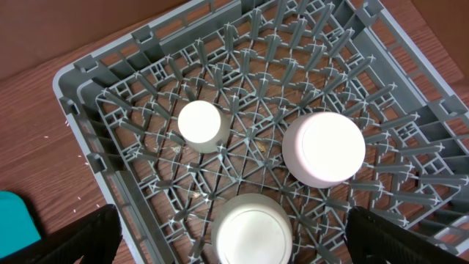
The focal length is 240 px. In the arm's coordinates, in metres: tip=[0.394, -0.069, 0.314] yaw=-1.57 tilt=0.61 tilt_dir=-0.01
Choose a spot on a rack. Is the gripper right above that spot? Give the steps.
Rack: pixel (80, 81)
Going straight down, the gripper lands at: (231, 184)
Error right in the image ~ -0.240 m
Error up in the image ~ 0.160 m
Image right, in the arm's axes = (cos(yaw), sin(yaw)) = (cos(-1.57), sin(-1.57)) = (0.001, -1.000)
Image up, in the arm's axes = (-sin(yaw), cos(yaw)) = (1.000, 0.001)
Move = error right * image right + error up * image up = -0.240 * (0.001, -1.000) + 0.160 * (1.000, 0.001) = (0.160, 0.240) m
New position = tip + move = (0.394, -0.069) + (0.160, 0.240) = (0.554, 0.171) m
Distance to move = sqrt(0.160**2 + 0.240**2) = 0.288 m
Lined up (within 0.02 m)? 0.288 >= 0.02, so no
